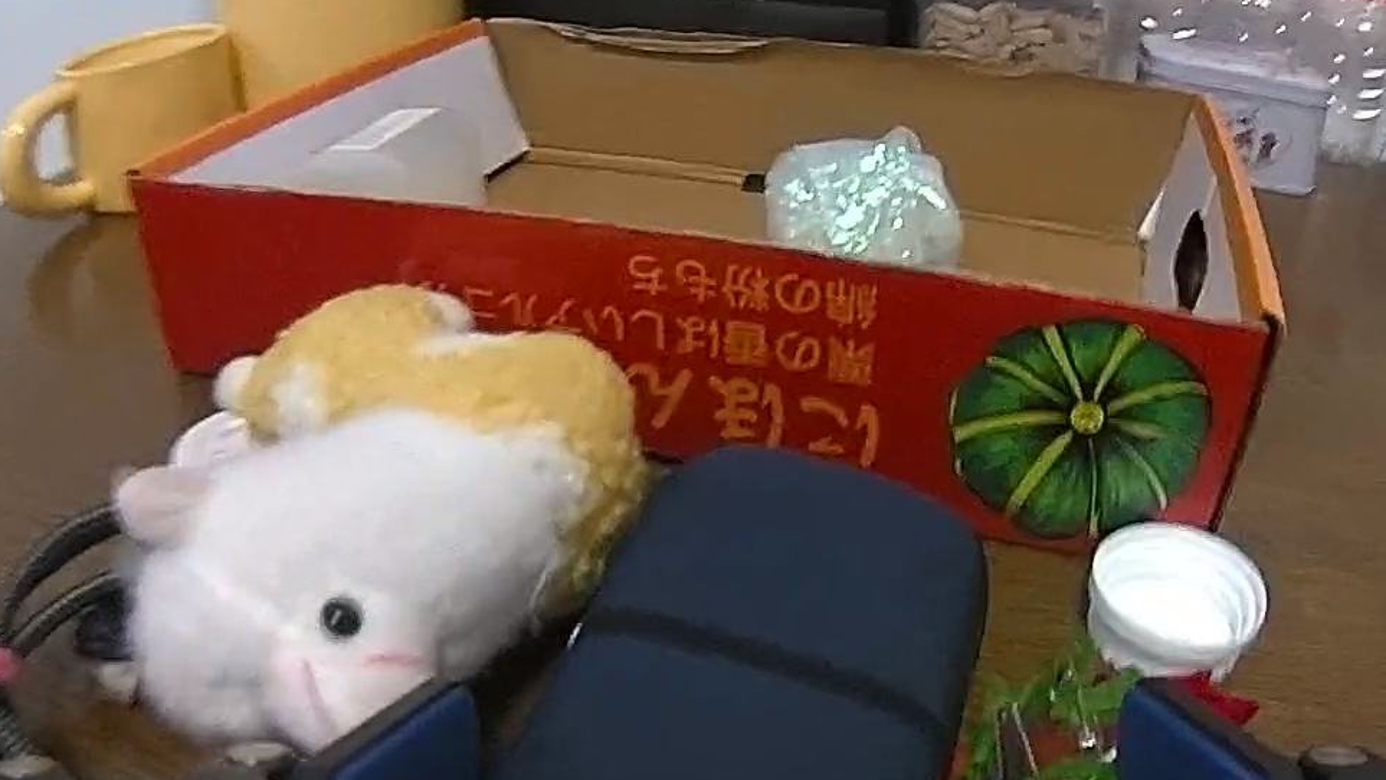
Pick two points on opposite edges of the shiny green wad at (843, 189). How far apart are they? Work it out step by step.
Actual size ≈ 6.2 cm
Opposite edges: (764, 180), (956, 204)
Size in the image = √((956 − 764)² + (204 − 180)²) = 193 px
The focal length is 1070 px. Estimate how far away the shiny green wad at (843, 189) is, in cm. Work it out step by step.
Distance from the camera = focal length × actual size ÷ size in the image = 1070 × 6.2 ÷ 193 = 34.4 cm
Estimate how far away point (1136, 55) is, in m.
0.590
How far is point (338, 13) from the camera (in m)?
0.476
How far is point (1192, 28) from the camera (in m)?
0.576
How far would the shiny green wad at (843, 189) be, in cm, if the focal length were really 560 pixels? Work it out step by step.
Distance from the camera = focal length × actual size ÷ size in the image = 560 × 6.2 ÷ 193 = 18.0 cm
